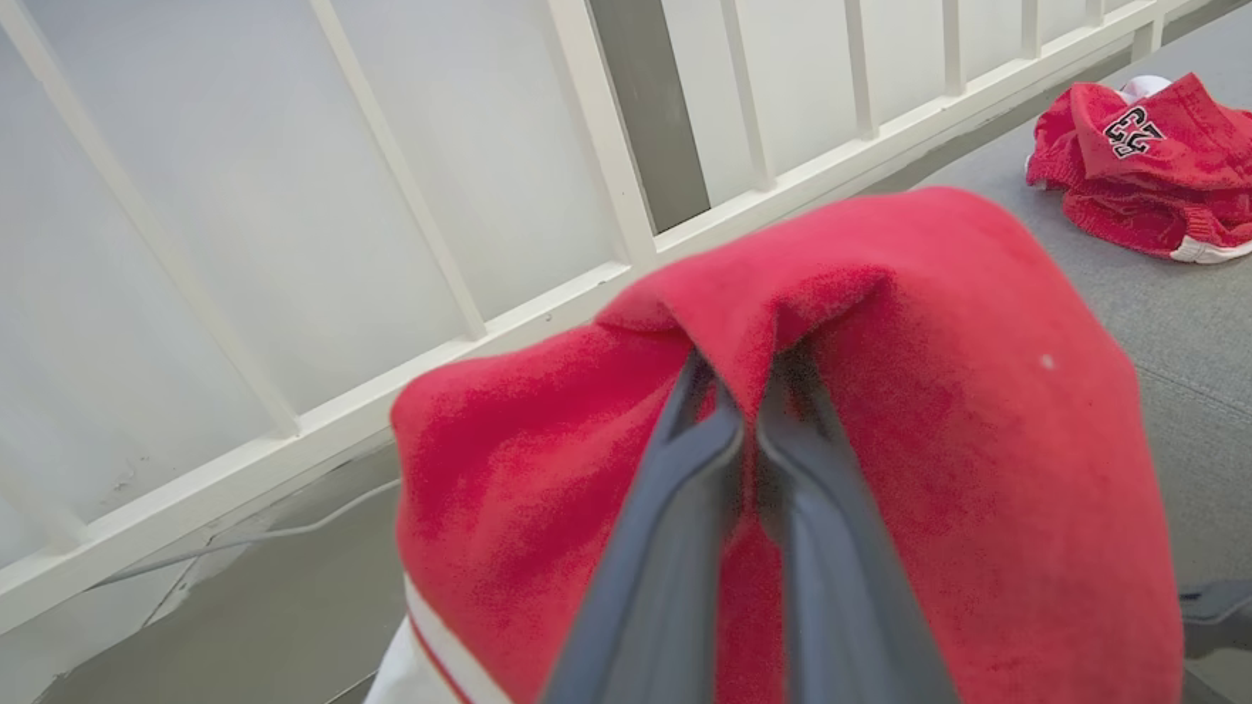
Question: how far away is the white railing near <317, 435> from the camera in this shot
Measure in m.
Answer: Roughly 0.67 meters

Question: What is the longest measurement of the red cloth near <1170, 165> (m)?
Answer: Roughly 0.17 meters

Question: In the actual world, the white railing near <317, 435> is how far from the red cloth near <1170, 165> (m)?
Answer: Roughly 0.75 meters

